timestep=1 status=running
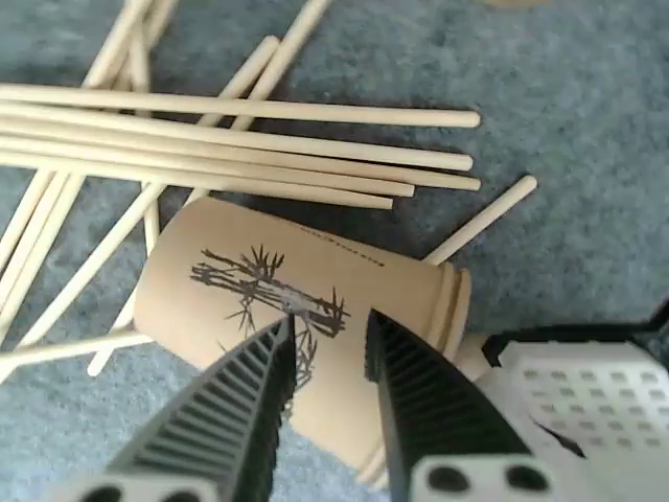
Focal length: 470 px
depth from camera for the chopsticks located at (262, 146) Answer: 6.6 in
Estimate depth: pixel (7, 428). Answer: 9.2 in
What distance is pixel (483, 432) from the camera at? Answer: 3.4 in
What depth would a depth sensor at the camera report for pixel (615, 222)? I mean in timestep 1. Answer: 6.9 in
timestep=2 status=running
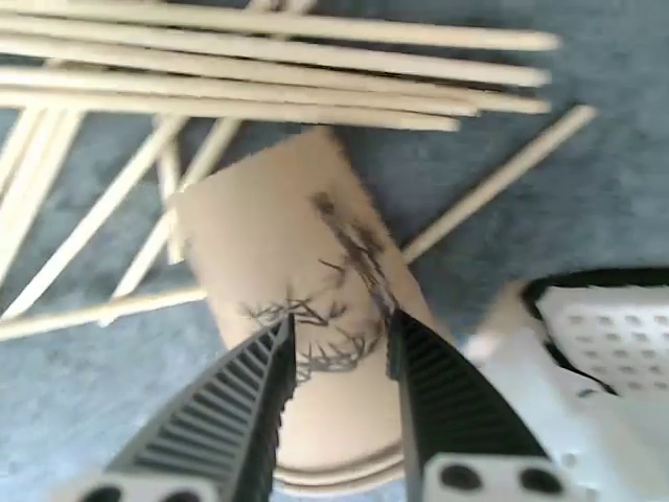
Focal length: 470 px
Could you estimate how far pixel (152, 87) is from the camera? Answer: 5.7 in
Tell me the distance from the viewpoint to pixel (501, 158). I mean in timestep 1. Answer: 6.8 in
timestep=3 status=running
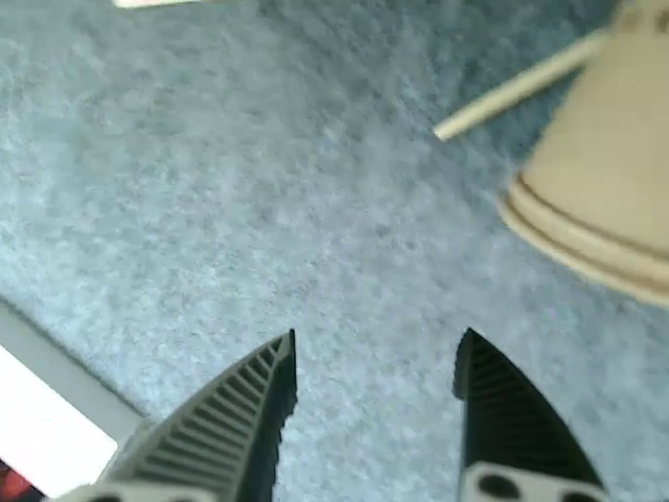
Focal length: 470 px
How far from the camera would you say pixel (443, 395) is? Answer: 8.4 in
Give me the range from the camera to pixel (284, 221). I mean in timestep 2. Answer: 5.6 in
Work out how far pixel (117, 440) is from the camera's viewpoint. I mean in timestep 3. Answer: 10.9 in
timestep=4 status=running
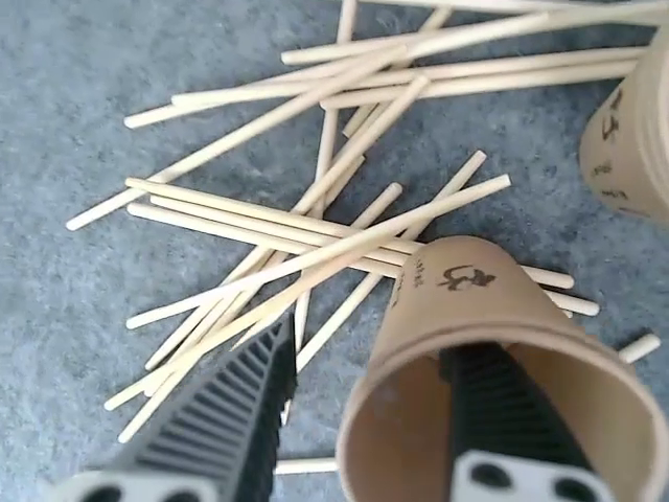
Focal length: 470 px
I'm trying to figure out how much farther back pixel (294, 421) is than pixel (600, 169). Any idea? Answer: 2.8 in
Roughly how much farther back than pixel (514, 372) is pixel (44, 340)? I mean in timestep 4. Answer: 6.2 in
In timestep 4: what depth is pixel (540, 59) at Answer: 7.1 in
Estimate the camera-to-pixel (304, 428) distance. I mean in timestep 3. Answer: 10.0 in
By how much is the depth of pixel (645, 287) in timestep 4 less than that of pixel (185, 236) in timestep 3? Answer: 1.3 in
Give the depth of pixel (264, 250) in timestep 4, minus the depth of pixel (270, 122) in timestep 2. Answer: 2.0 in
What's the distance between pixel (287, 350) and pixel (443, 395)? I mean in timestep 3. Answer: 4.7 in
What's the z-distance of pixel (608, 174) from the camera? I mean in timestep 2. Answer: 6.8 in
